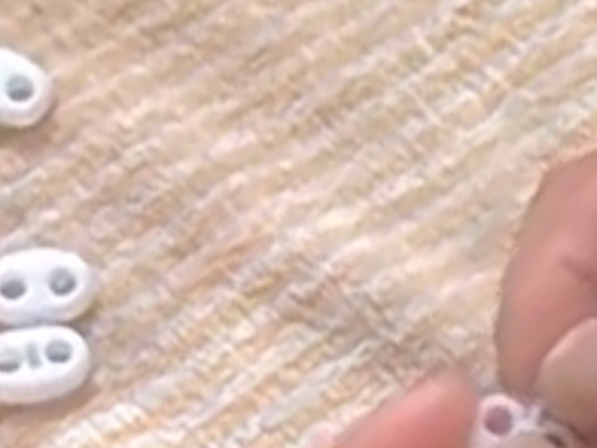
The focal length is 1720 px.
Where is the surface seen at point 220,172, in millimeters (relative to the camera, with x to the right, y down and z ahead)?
(-16, -11, 356)

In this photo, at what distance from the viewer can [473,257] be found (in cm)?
35.6

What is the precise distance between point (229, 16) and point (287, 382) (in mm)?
83

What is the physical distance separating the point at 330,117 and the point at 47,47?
0.06 meters

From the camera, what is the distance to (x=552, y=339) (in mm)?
290

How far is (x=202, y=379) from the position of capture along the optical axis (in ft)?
1.12

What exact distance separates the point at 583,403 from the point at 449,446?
23mm

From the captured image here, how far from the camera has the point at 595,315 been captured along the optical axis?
0.951ft

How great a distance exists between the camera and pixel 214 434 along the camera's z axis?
338mm

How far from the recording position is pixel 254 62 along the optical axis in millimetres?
369

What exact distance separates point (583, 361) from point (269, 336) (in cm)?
8.1

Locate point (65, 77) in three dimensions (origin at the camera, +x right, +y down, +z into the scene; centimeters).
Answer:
(-5.0, -3.1, 36.5)

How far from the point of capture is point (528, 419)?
0.949 ft

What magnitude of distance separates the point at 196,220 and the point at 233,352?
2.8cm

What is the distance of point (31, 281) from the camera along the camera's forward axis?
1.122 feet

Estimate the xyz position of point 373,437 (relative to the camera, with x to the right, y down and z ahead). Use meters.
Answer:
(0.012, 0.035, 0.283)

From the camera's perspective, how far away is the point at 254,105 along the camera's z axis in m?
0.36
